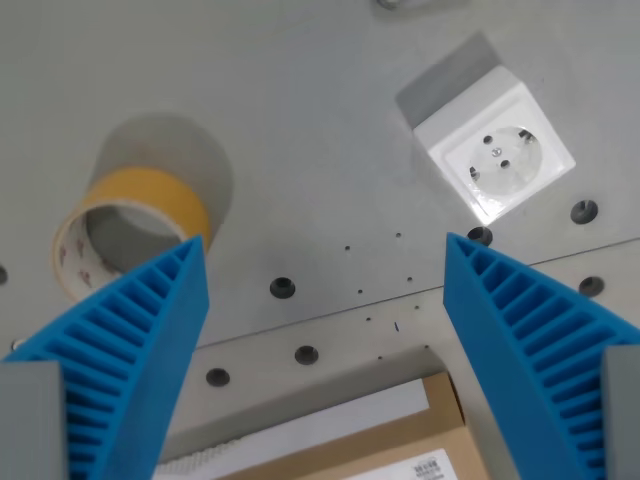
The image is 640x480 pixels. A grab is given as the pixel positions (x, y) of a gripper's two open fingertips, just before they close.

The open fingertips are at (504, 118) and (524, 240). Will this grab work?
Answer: No

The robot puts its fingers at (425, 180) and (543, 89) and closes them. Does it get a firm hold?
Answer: Yes

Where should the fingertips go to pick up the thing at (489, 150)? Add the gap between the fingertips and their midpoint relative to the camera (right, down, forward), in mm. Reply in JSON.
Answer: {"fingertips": [[430, 188], [552, 100]], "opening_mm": 85, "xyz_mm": [100, -60, 364]}

